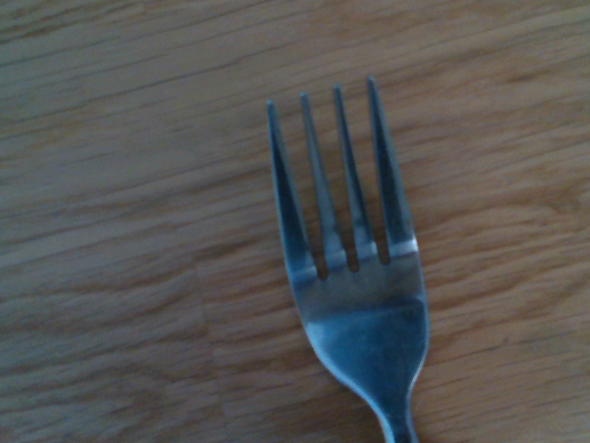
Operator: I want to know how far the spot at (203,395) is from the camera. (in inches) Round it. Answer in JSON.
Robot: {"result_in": 6}
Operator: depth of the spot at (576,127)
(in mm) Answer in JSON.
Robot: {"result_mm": 151}
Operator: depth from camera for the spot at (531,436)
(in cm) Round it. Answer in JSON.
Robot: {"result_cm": 15}
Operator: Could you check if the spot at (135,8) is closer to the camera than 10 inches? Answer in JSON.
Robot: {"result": true}
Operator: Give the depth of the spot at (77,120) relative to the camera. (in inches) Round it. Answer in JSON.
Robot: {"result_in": 6}
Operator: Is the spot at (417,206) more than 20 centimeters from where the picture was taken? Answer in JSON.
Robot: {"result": false}
